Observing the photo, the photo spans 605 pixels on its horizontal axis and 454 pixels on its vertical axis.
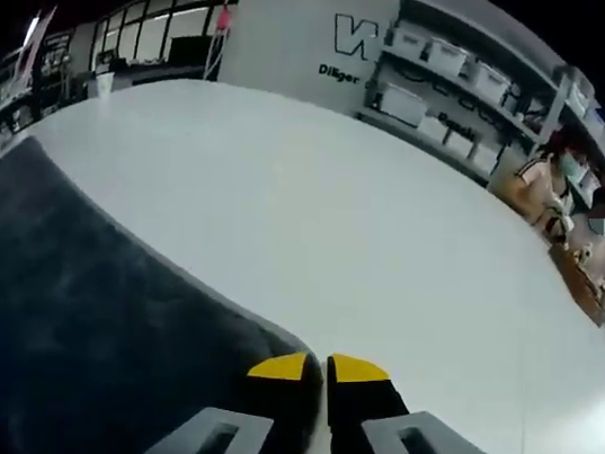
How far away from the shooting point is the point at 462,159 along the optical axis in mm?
1647

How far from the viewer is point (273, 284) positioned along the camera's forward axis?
148 millimetres

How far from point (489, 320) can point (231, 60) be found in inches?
123.86

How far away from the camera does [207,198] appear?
0.656 ft

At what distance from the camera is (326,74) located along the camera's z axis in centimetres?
211.3

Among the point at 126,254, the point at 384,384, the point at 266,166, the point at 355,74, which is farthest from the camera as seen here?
the point at 355,74

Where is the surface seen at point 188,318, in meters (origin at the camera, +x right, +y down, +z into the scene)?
(-0.062, 0.048, 0.112)

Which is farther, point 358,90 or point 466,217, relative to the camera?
point 358,90

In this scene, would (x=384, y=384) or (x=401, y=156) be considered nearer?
(x=384, y=384)

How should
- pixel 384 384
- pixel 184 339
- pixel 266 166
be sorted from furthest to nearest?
pixel 266 166
pixel 184 339
pixel 384 384

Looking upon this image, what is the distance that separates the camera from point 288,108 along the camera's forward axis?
60.4cm

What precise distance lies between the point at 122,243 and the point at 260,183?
14.9 centimetres

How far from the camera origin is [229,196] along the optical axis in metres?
0.210

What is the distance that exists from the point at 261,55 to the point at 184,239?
282.9 cm

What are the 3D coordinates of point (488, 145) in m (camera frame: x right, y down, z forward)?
(1.681, -0.789, 1.599)

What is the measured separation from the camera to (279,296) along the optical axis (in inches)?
5.60

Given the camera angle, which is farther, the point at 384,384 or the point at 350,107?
the point at 350,107

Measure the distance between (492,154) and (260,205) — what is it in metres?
2.323

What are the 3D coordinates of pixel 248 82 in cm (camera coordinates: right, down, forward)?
(-64.2, -170.5, 238.2)

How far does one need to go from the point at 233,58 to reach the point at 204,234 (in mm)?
3003

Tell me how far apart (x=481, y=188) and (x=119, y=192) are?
934 mm

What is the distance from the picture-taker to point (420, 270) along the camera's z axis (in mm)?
201

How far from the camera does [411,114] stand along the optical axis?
171.2 centimetres
